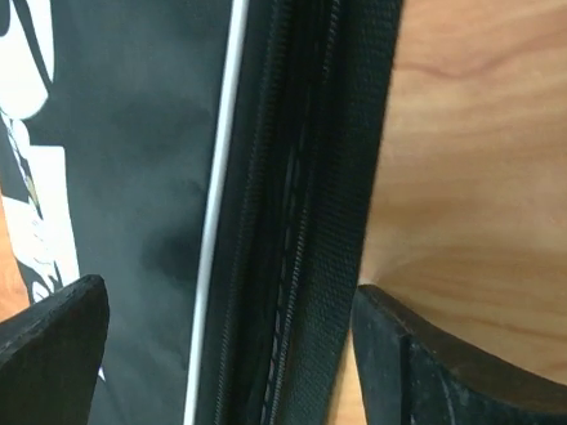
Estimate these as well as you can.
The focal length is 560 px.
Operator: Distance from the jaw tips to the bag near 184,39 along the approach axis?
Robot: Around 1.6 inches
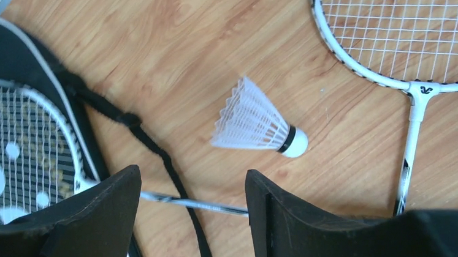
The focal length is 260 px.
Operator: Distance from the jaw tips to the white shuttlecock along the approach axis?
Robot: Around 2.2 inches
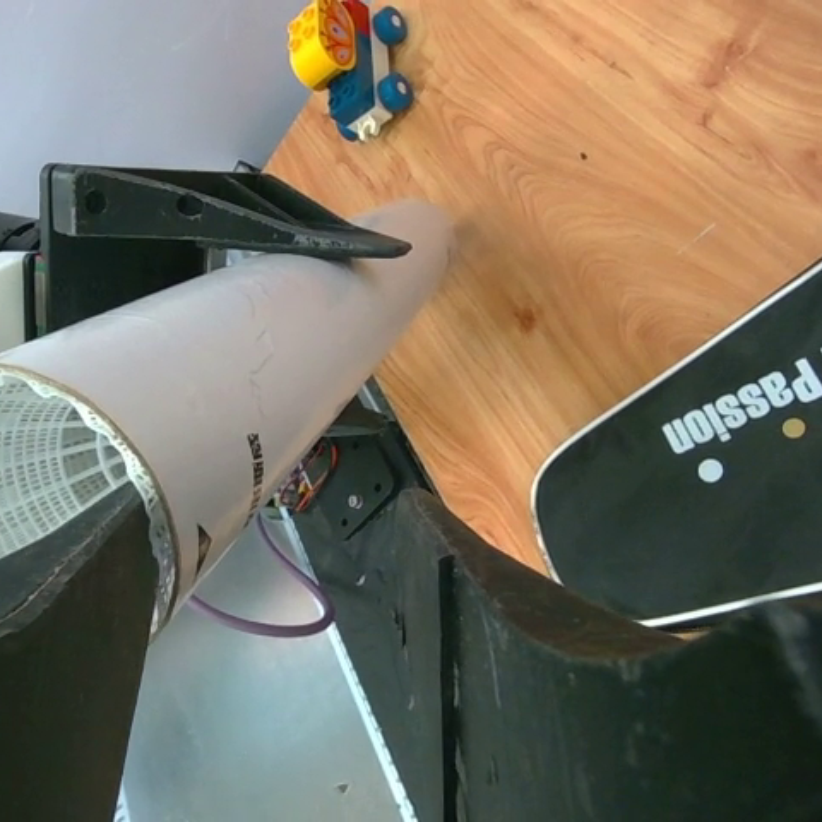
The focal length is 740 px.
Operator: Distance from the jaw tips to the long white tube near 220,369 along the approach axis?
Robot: Around 1.2 inches
